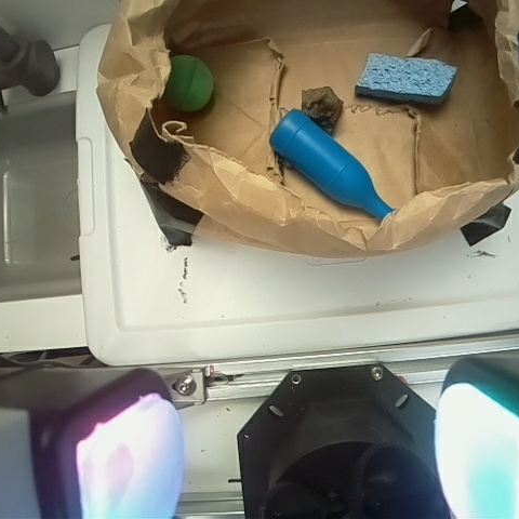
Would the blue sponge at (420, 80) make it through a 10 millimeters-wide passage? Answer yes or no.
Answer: no
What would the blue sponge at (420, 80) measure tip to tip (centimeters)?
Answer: I make the blue sponge at (420, 80) about 6.5 centimeters.
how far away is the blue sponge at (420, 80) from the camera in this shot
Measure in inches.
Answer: It's 9.9 inches away.
